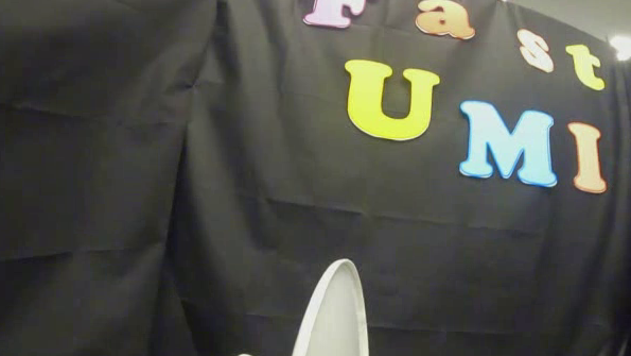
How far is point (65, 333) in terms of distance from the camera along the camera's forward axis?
572 millimetres

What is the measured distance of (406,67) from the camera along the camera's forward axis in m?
1.169

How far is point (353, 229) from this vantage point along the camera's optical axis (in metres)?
1.031

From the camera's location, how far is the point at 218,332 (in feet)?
3.206

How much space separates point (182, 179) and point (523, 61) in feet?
4.461

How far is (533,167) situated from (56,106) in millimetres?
1390

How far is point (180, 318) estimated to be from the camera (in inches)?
38.24

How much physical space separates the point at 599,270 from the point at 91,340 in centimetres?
161.4

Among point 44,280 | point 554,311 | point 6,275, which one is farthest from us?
point 554,311

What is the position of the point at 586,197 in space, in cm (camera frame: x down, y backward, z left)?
(2.4, -98.1, -98.2)

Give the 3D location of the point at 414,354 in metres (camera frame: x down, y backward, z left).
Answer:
(0.620, -0.929, -0.321)

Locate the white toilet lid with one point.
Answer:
[337, 332]

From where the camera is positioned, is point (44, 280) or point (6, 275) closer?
point (6, 275)

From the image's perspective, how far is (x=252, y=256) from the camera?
1026 millimetres

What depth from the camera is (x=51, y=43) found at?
0.567 metres

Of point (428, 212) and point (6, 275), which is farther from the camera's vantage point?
point (428, 212)

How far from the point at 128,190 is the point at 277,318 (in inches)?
24.14

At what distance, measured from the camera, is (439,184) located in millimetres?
1049
